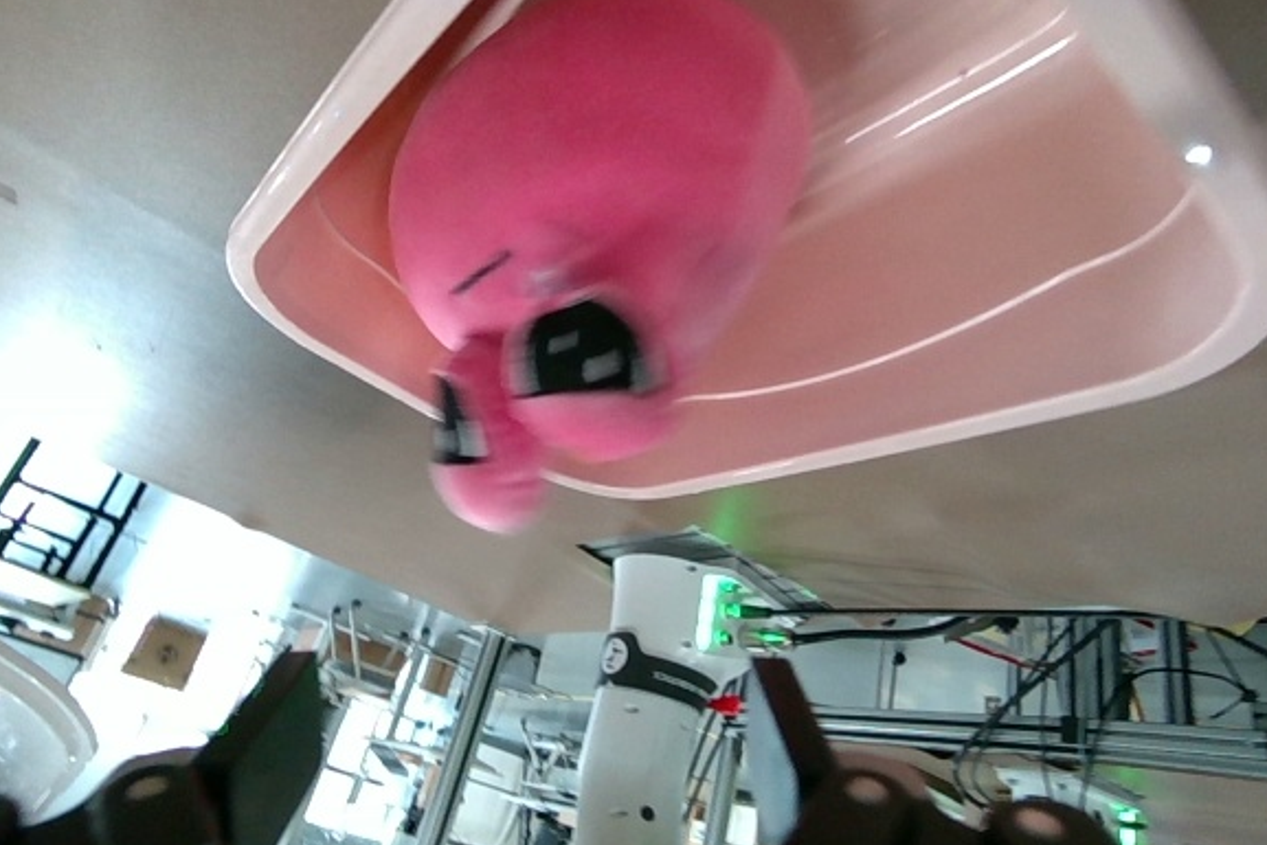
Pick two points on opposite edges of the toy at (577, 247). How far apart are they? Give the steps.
Physical size ~ 12.9 cm
Endpoints: (401, 148), (718, 327)
Size in pixels = sqrt((718 - 401)**2 + (327 - 148)**2) = 364 px
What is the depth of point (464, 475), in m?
0.296
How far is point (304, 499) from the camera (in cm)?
112.7
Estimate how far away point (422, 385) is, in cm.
41.3
